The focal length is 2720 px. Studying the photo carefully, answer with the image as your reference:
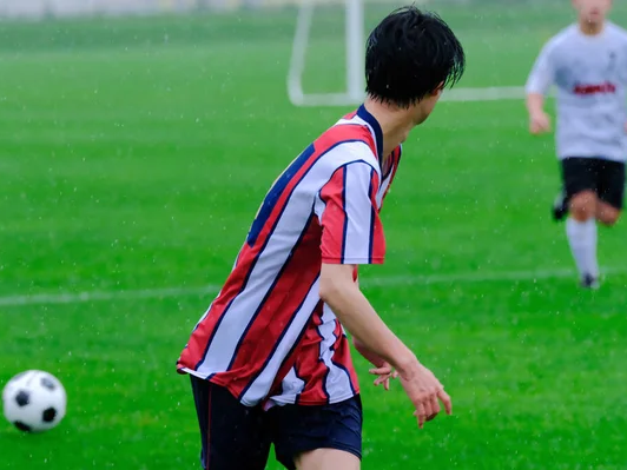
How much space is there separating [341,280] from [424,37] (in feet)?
2.58

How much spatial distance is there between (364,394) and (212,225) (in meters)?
11.1

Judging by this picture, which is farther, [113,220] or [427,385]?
[113,220]

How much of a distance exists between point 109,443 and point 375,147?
16.6 ft

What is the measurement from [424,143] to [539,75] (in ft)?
63.6

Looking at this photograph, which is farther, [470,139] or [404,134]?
[470,139]

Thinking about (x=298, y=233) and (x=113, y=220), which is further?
(x=113, y=220)

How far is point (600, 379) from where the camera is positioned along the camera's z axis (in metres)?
13.9

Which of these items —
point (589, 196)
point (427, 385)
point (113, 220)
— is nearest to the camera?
point (427, 385)

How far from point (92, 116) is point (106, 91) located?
375 inches

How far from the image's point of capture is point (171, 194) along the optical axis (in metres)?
29.0

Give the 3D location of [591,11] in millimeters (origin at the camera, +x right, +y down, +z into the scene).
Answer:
(1937, -1562, 18957)

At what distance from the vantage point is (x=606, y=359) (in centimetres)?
1470

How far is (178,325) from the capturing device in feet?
54.4

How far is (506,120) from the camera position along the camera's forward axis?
145 feet

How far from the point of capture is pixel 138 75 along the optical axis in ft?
212

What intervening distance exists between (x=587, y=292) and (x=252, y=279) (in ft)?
35.4

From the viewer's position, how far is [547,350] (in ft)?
49.6

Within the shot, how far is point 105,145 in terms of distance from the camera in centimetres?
3834

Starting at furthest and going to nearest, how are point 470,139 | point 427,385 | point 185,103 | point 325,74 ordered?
point 325,74 > point 185,103 > point 470,139 > point 427,385

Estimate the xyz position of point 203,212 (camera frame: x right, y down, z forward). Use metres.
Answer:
(-1.07, -0.22, 26.47)

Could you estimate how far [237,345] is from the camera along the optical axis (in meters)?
7.62

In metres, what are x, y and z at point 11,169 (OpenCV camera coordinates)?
(-3.75, -0.82, 33.68)
